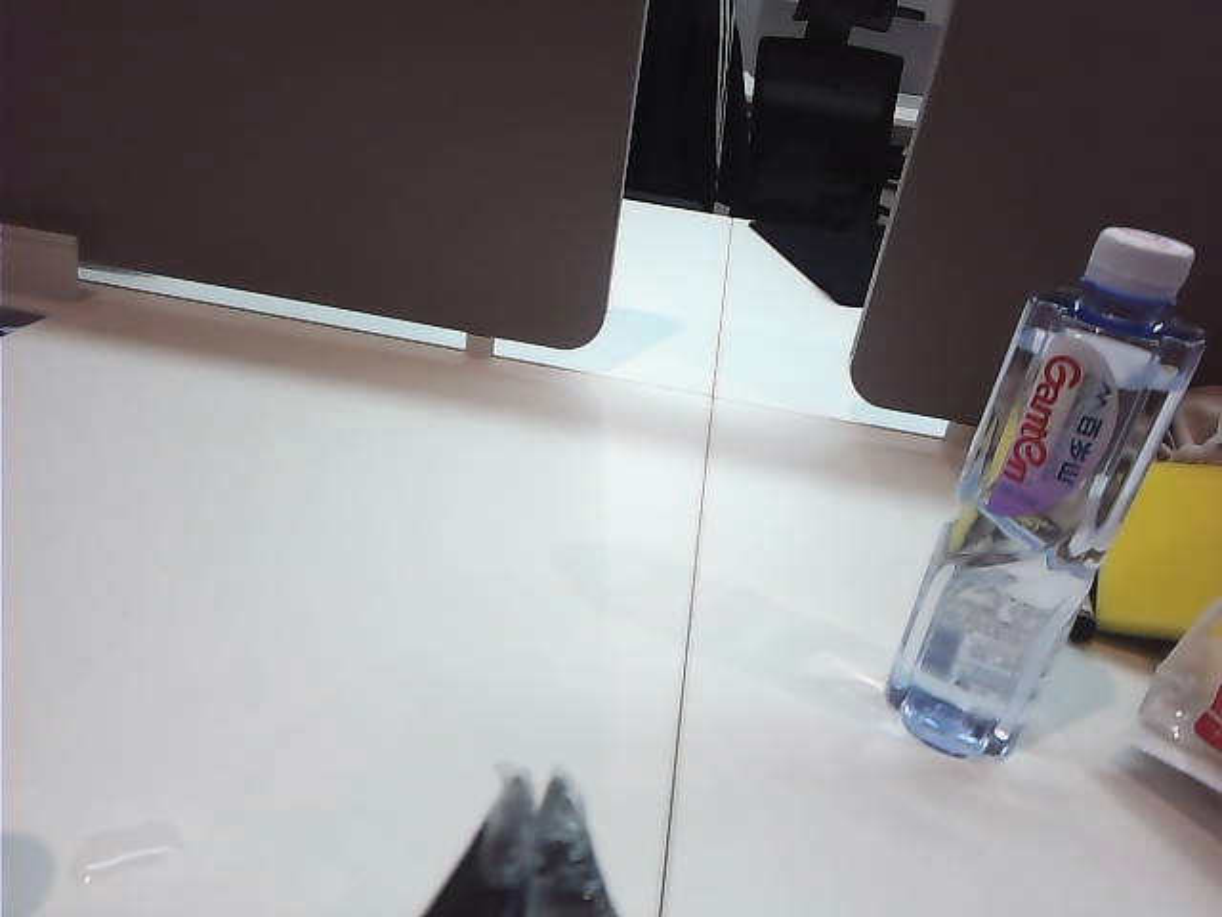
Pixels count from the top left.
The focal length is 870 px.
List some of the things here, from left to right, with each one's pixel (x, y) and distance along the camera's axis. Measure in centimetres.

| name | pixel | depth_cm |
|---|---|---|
| dark brown desk divider | [457, 165] | 64.1 |
| black office chair | [821, 151] | 296.4 |
| dark brown desk divider | [1047, 125] | 56.8 |
| clear plastic water bottle | [1085, 396] | 31.5 |
| yellow box | [1163, 566] | 48.5 |

